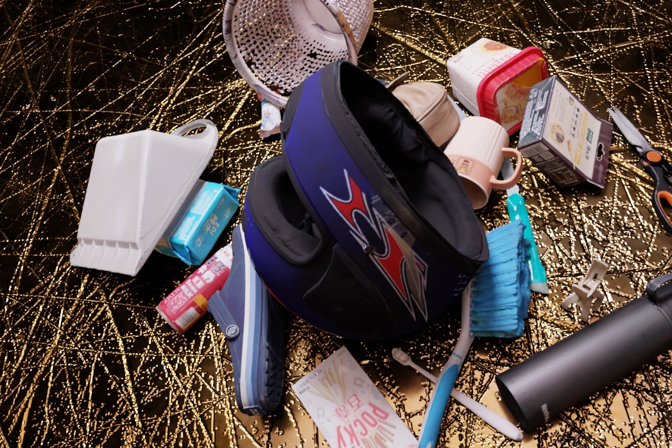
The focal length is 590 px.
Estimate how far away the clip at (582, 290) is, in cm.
68.4
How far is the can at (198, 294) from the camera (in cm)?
82.6
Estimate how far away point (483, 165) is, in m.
0.772
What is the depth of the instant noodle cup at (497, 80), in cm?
87.4
